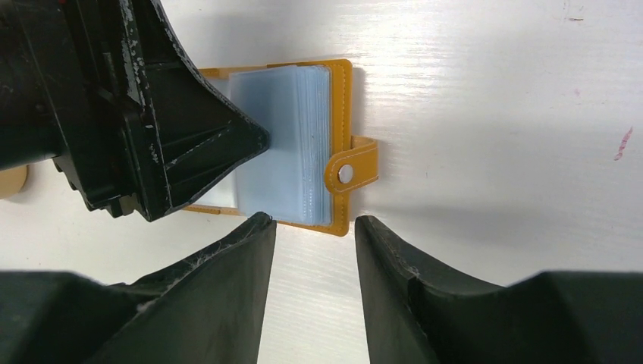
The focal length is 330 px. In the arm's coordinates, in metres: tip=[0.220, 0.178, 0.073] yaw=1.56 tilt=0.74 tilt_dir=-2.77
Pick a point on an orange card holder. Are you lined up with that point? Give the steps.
Orange card holder: at (360, 161)
Going straight down, the gripper lands at: (343, 194)
Error right in the picture ≈ 0.014 m
Error up in the picture ≈ 0.023 m
Picture right, in the arm's axes = (cos(yaw), sin(yaw)) = (cos(1.56), sin(1.56)) = (0.011, 1.000)
Picture up, in the arm's axes = (-sin(yaw), cos(yaw)) = (-1.000, 0.011)
Move = error right * picture right + error up * picture up = 0.014 * (0.011, 1.000) + 0.023 * (-1.000, 0.011) = (-0.023, 0.014) m
New position = tip + move = (0.220, 0.178) + (-0.023, 0.014) = (0.197, 0.192) m
Length of the move = sqrt((-0.023)^2 + 0.014^2) = 0.027 m
Lined up (within 0.02 m)? 0.027 >= 0.02, so no
